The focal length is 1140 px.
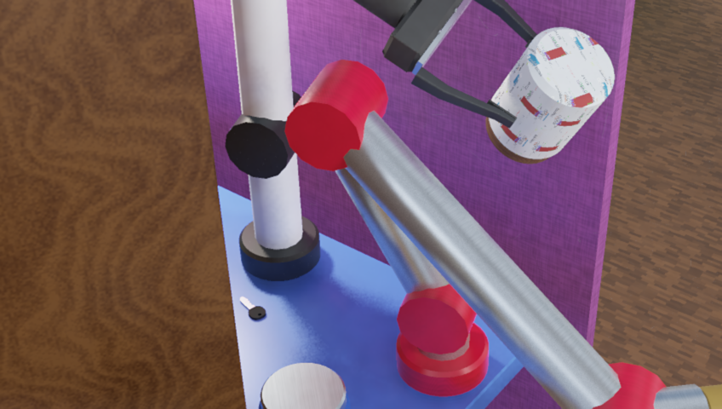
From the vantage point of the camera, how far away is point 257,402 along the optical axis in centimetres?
116.9

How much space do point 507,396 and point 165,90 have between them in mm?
853

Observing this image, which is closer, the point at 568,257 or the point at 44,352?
the point at 44,352

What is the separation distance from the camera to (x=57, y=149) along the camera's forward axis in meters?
0.757

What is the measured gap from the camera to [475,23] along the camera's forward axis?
47.79 inches

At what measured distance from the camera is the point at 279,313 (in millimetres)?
1278

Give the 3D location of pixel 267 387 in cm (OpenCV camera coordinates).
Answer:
(-8.4, 16.5, 103.0)

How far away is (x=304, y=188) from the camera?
60.77 inches

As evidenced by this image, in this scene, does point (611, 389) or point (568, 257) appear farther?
point (568, 257)

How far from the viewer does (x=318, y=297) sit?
1.297 m

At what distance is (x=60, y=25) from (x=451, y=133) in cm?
67.3

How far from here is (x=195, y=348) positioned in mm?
907

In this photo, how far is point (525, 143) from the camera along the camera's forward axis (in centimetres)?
111.9

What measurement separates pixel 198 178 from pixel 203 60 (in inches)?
29.56

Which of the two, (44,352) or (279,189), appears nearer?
(44,352)

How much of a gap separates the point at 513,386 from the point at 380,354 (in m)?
0.316

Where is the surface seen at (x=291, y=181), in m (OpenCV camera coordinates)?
(-0.077, -0.025, 1.271)
